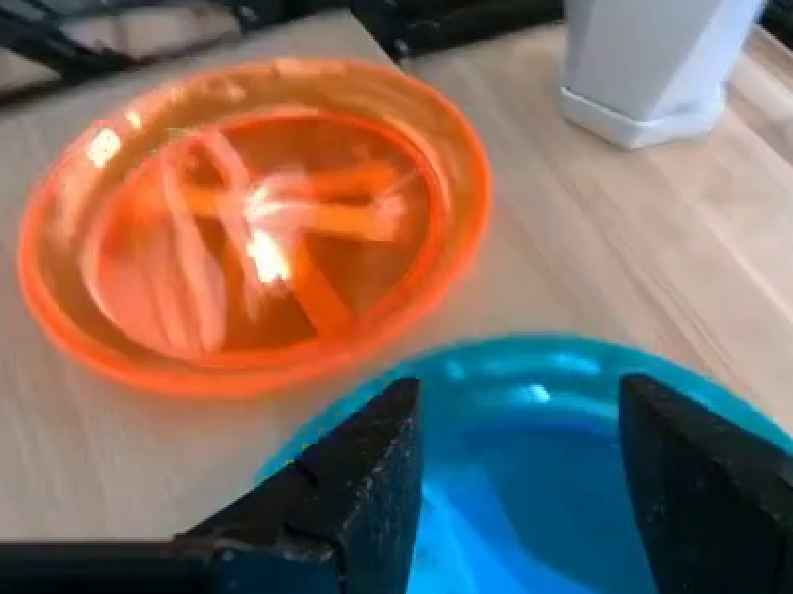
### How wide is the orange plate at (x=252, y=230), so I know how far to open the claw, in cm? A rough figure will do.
Best guess: 16 cm.

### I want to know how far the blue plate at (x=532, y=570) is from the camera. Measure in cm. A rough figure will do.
The blue plate at (x=532, y=570) sits about 16 cm away.

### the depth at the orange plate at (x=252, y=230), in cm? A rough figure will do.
The orange plate at (x=252, y=230) sits about 23 cm away.

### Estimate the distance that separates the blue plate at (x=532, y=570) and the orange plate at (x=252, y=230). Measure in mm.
Best guess: 148 mm.

